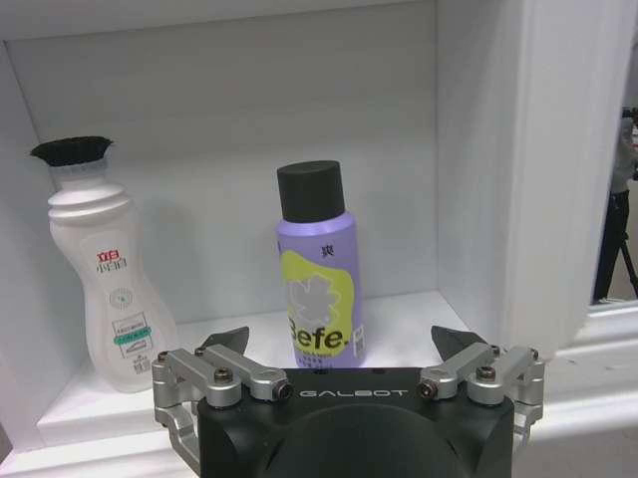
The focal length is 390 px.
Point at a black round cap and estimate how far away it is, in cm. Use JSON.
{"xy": [311, 189], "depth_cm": 19.8}
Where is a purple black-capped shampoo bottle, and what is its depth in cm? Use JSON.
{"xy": [317, 229], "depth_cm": 20.0}
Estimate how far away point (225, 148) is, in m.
0.267
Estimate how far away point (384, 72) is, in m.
0.256
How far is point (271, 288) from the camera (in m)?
0.304
